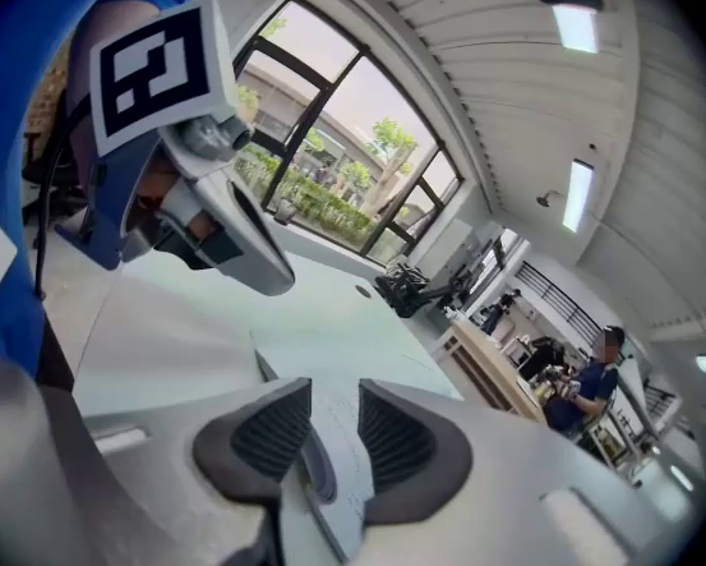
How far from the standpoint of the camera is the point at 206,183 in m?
0.09

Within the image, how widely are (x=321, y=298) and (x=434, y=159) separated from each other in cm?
328.4

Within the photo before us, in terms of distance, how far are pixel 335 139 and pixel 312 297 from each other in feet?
7.71

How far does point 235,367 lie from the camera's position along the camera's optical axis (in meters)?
0.16

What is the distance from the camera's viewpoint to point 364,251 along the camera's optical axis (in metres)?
3.10

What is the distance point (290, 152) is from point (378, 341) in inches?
83.00

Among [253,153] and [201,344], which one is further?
[253,153]

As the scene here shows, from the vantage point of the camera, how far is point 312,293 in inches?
14.93

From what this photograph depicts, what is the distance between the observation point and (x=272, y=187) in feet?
6.14

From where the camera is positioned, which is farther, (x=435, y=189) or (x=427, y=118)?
(x=435, y=189)

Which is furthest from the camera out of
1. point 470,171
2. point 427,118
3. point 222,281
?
point 470,171

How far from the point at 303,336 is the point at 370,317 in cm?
22.1

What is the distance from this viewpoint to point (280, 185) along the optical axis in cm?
201.2

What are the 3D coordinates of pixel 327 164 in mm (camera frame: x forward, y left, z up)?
(2129, 289, 1458)

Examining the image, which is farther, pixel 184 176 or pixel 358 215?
pixel 358 215

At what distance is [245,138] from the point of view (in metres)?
0.11

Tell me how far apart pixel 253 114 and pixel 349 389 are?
93.55 inches

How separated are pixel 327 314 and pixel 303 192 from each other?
89.79 inches

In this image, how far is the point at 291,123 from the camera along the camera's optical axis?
162.6 cm

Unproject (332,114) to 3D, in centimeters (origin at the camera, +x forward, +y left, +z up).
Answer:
(175.3, 18.8, 189.6)

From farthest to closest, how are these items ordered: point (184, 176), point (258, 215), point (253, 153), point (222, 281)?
point (253, 153) > point (222, 281) > point (258, 215) > point (184, 176)

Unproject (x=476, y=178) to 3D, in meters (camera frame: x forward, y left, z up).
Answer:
(2.821, -2.155, 1.784)

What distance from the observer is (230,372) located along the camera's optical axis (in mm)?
154
